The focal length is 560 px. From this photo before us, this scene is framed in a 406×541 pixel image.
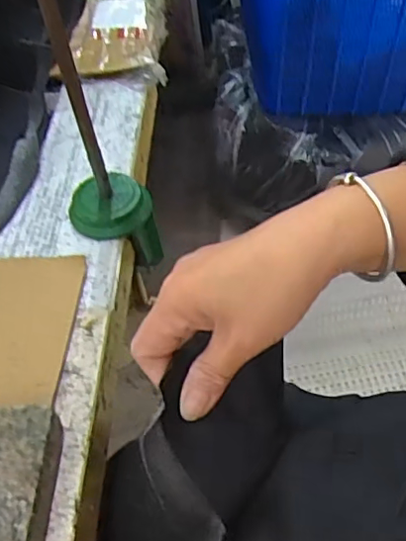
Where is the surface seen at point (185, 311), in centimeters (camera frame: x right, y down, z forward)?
(-0.9, 2.2, 29.8)

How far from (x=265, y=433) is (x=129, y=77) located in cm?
39.0

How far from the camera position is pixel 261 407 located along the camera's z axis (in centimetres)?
33.0

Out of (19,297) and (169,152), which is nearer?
(19,297)

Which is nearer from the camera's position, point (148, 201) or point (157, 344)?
point (157, 344)

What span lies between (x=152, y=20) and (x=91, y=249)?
353 millimetres

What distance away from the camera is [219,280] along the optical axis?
0.29 m

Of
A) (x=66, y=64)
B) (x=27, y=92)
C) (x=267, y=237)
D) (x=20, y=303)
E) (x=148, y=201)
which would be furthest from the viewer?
(x=27, y=92)

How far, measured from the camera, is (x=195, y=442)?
316 mm

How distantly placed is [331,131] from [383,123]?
11.5 cm

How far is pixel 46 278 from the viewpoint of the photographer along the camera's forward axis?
1.371 feet

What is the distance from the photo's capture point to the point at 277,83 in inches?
47.20

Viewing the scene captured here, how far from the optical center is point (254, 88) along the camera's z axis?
1209 mm

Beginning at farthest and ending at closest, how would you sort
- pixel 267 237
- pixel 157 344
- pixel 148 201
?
pixel 148 201, pixel 157 344, pixel 267 237

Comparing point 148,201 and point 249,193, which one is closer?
point 148,201

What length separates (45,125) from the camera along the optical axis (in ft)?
1.73

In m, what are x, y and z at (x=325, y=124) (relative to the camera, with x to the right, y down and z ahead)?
(0.270, -0.319, 1.234)

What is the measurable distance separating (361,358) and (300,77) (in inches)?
23.70

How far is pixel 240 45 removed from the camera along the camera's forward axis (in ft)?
5.00

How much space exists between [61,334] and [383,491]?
0.747 feet

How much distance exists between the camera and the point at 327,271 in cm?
28.7

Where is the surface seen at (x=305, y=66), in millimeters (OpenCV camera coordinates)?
(213, -417, 1168)

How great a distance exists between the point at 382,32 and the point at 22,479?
1.09 m
